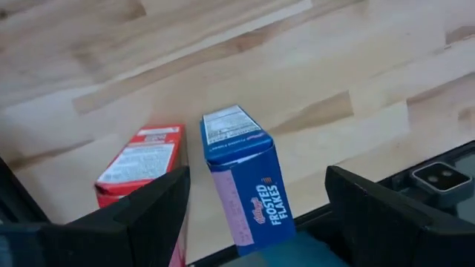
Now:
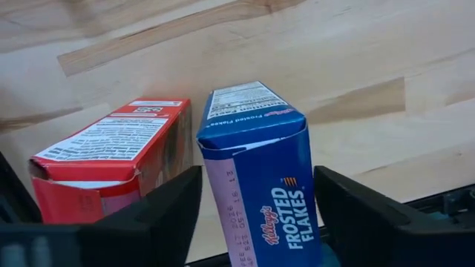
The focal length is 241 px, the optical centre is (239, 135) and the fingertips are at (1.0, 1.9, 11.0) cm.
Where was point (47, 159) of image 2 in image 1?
[106, 183]
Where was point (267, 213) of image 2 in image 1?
[255, 202]
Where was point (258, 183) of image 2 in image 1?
[247, 183]
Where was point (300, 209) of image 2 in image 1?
[276, 197]
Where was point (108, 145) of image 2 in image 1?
[141, 169]
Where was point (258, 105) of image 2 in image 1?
[241, 131]
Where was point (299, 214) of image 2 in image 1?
[276, 201]
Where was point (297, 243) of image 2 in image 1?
[277, 220]
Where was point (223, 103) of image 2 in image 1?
[215, 129]
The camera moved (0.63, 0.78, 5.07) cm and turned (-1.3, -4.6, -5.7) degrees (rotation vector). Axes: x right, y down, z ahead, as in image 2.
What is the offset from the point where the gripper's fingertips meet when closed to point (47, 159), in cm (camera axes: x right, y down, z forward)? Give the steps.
Same point in image 1: (106, 183)
Lens distortion: small
With the camera's turn undone = (106, 183) rotated by (1.3, 4.6, 5.7) degrees = (127, 164)
Shift in x = 127 - 47 = 80 px
Pixels from centre = 127 - 239 = -112 px
Depth = (focal length * move right - pixels from centre * move ahead) / shift = (241 * 0.63 - (-112) * 5.07) / 80 = (151.83 - (-567.84)) / 80 = 719.67 / 80 = 9.0 cm
Right of the camera = (x - centre x) * depth / focal length = (47 - 239) * 9.0 / 241 = -7.2 cm
Down from the camera = (y - centre y) * depth / focal length = (159 - 135) * 9.0 / 241 = 0.9 cm
Offset = (right, down, depth) - fingertips = (-7.2, 0.9, 9.0) - (1.0, 1.9, 11.0) = (-8.2, -1.0, -2.0) cm
Between the fingers? no
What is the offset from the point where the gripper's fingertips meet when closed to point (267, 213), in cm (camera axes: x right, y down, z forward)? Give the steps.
Same point in image 1: (255, 202)
Lens distortion: small
With the camera's turn undone = (255, 202) rotated by (1.3, 4.6, 5.7) degrees = (268, 199)
Shift in y = 199 - 213 = -14 px
Pixels from centre = 199 - 135 = 64 px
Depth = (focal length * move down - pixels from centre * move ahead) / shift = (241 * 0.78 - 64 * 5.07) / (-14) = (187.98 - 324.48) / (-14) = -136.5 / (-14) = 9.8 cm
Right of the camera = (x - centre x) * depth / focal length = (267 - 239) * 9.8 / 241 = 1.1 cm
Down from the camera = (y - centre y) * depth / focal length = (213 - 135) * 9.8 / 241 = 3.2 cm
Offset = (right, down, depth) - fingertips = (1.1, 3.2, 9.8) - (1.0, 1.9, 11.0) = (0.1, 1.3, -1.2) cm
Between the fingers? yes
